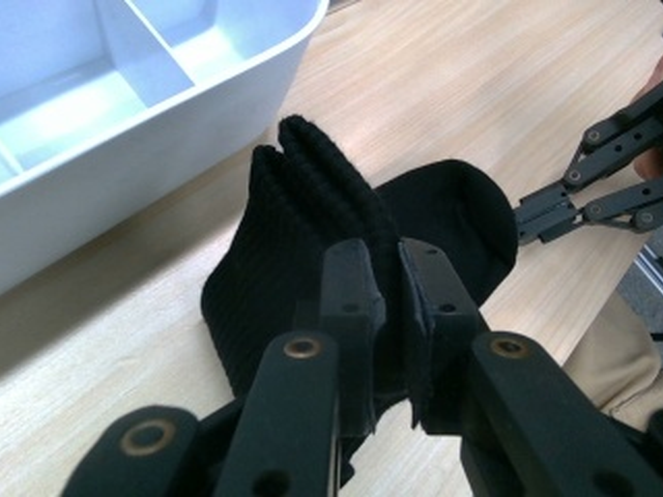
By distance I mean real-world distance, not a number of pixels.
The spot at pixel <270, 36> and the spot at pixel <444, 359>: distance?
My estimate is 0.177 m.
Is the spot at pixel <177, 290> less than 0.4 m away from where the picture was taken?
Yes.
Which is closer: the spot at pixel <121, 156>, the spot at pixel <69, 251>?
The closer one is the spot at pixel <121, 156>.
